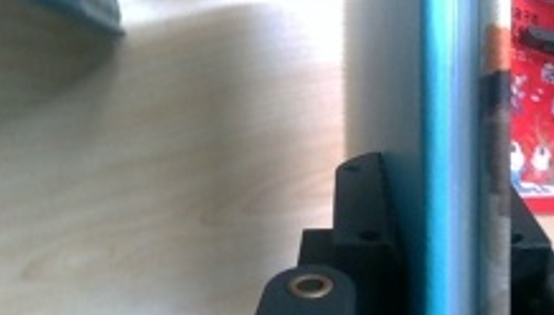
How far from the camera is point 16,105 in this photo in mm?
301

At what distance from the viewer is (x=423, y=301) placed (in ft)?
0.231

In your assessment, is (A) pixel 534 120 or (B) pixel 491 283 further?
(A) pixel 534 120

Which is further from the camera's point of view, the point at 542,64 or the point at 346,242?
the point at 542,64

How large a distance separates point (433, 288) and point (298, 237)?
0.306 meters

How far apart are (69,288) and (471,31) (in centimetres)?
29.0

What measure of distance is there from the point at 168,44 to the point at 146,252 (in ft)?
0.397

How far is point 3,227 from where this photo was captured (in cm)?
29.8

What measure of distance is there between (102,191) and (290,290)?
0.861 feet

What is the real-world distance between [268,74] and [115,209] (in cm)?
12.5

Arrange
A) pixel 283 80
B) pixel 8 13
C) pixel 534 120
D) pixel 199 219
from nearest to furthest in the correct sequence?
pixel 8 13 < pixel 199 219 < pixel 283 80 < pixel 534 120

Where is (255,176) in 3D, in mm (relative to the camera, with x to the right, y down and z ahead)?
(-13, 12, 359)

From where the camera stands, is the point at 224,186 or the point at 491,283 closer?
the point at 491,283

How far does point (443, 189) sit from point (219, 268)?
291 millimetres

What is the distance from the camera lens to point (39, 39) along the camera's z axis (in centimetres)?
30.5

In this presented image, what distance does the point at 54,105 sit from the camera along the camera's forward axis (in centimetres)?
30.8

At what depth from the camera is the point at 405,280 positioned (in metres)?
0.080

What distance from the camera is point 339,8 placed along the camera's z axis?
0.387m

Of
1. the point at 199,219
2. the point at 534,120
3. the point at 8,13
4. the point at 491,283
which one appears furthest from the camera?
the point at 534,120

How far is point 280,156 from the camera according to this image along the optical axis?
0.367 metres

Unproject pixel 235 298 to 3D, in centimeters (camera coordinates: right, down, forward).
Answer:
(-2.6, 9.0, 35.2)

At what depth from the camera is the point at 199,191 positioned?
1.122 feet

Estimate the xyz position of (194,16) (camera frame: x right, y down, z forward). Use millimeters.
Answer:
(-47, -83, 341)
